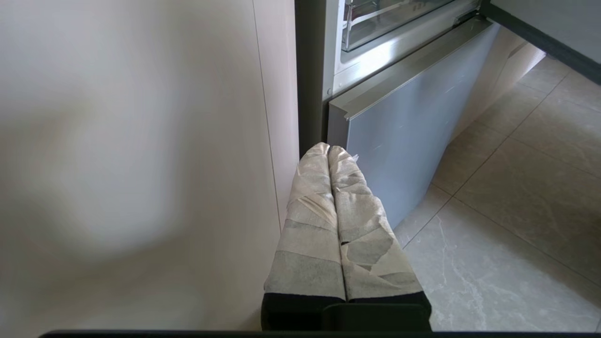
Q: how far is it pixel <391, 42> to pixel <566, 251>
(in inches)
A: Somewhere around 47.3 inches.
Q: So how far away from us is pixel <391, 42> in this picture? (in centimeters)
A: Roughly 58.8 centimeters.
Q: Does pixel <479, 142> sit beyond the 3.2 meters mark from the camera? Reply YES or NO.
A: NO
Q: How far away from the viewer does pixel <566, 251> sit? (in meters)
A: It's roughly 1.194 meters from the lens.
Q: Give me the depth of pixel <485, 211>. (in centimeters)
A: Depth: 132.1 centimeters.
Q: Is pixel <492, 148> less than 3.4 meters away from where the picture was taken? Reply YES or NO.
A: YES
